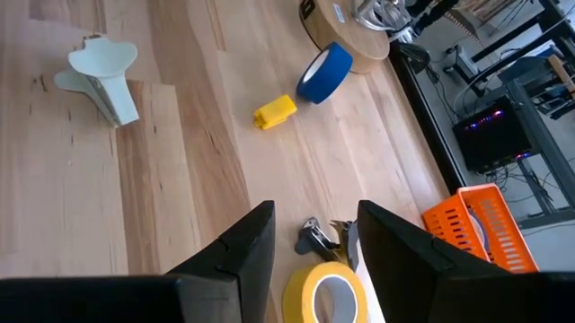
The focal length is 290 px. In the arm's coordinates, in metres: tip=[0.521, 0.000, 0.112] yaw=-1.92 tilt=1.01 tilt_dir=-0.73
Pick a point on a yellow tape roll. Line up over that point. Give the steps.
Yellow tape roll: at (330, 293)
Spot straight below the gripper: (220, 269)
Gap right in the picture ≈ 0.094 m
Gap up in the picture ≈ -0.008 m
Picture right, in the arm's axes = (cos(yaw), sin(yaw)) = (cos(-1.92), sin(-1.92)) = (-0.342, -0.940)
Picture up, in the arm's axes = (-sin(yaw), cos(yaw)) = (0.940, -0.342)
Move = gap right * picture right + gap up * picture up = 0.094 * (-0.342, -0.940) + (-0.008) * (0.940, -0.342) = (-0.040, -0.086) m
Target = tip + move = (0.521, 0.000) + (-0.040, -0.086) = (0.481, -0.086) m
Length of the move = sqrt((-0.040)^2 + (-0.086)^2) = 0.095 m
Lined up before moving (within 0.02 m)? 0.095 >= 0.02, so no
